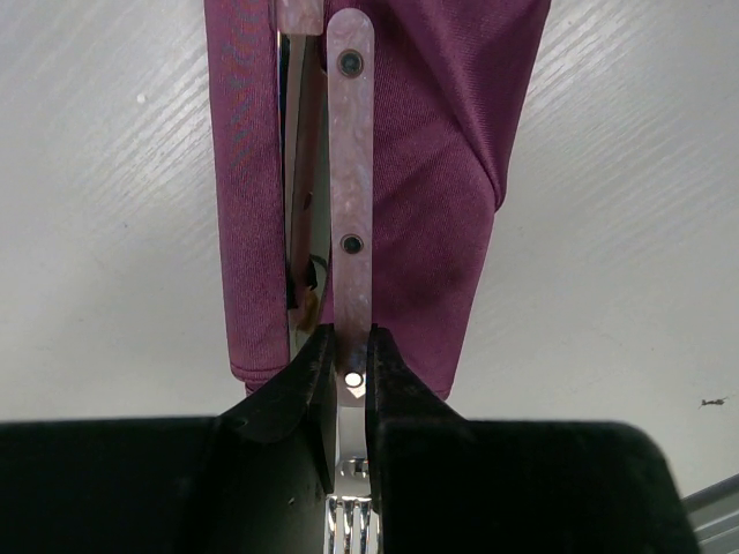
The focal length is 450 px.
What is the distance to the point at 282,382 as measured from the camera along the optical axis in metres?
0.094

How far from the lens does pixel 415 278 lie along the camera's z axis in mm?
143

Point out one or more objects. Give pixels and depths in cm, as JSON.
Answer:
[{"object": "fork", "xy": [350, 173], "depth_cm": 11.0}, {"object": "knife", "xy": [303, 162], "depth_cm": 12.4}]

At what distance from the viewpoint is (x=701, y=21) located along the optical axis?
5.14 inches

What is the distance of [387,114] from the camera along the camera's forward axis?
117 mm

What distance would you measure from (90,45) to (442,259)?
11.5 cm

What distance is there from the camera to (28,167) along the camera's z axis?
0.137m

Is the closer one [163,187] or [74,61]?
[74,61]

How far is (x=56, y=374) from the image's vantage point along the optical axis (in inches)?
7.06

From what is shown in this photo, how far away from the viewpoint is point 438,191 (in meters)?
0.128

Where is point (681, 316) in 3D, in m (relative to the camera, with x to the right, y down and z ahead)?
(0.131, 0.014, 0.189)

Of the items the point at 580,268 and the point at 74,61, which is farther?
the point at 580,268

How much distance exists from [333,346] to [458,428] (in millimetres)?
90

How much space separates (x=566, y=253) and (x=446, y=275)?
0.056 meters

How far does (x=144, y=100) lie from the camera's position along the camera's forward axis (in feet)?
0.426

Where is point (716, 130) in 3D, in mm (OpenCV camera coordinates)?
(114, -51, 148)

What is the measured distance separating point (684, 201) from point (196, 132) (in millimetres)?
168
